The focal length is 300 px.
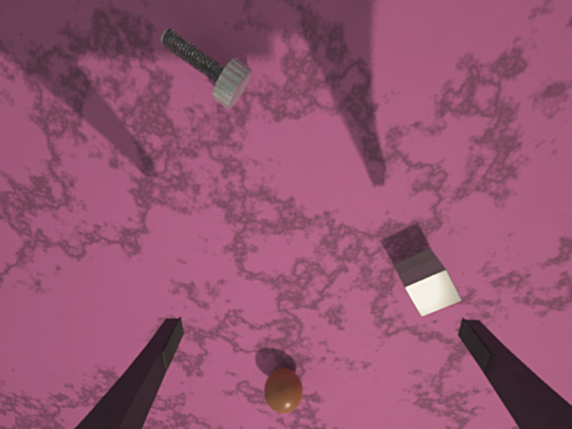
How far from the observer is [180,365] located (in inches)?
8.31

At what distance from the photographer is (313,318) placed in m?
0.187

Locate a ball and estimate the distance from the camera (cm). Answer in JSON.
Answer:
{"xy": [283, 391], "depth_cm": 18.4}

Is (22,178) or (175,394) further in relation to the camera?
(175,394)

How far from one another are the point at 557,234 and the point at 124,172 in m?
0.227

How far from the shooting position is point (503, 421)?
211 millimetres

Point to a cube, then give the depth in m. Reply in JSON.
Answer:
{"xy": [427, 281], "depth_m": 0.146}

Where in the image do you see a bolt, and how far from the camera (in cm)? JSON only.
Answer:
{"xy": [227, 80], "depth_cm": 11.9}

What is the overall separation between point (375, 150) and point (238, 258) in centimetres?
9.5

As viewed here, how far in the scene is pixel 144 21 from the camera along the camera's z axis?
0.129 meters

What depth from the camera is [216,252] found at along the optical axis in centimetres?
17.3

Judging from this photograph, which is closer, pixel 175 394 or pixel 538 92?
pixel 538 92

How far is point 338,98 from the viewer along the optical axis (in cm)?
13.6

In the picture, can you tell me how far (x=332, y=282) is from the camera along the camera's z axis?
6.91 inches

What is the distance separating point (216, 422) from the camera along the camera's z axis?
0.766 feet

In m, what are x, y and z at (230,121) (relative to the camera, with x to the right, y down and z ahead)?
(-0.027, -0.044, 0.144)

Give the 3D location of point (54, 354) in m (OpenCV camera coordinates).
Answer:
(-0.167, 0.101, 0.216)

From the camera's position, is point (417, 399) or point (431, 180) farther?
point (417, 399)

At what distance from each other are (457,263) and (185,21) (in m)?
0.180

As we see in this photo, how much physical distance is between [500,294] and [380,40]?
0.497 feet
